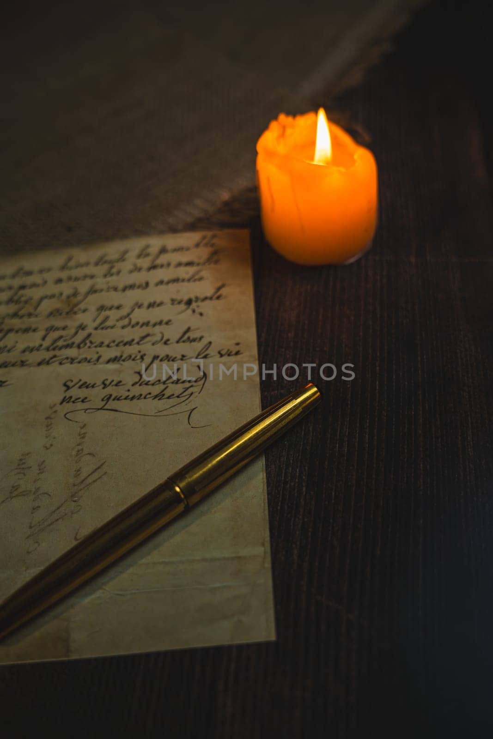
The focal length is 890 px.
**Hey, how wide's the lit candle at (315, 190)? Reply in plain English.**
A gripper closing on the lit candle at (315, 190) needs an opening of about 2.0 inches.

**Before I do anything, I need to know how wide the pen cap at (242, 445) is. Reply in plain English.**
The pen cap at (242, 445) measures 0.5 inches across.

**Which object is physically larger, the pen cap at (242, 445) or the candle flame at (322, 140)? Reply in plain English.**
In actual size, the bigger of the pen cap at (242, 445) and the candle flame at (322, 140) is the pen cap.

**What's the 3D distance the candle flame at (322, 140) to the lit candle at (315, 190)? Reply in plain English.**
From the candle flame at (322, 140) to the lit candle at (315, 190) it is 1.0 inches.

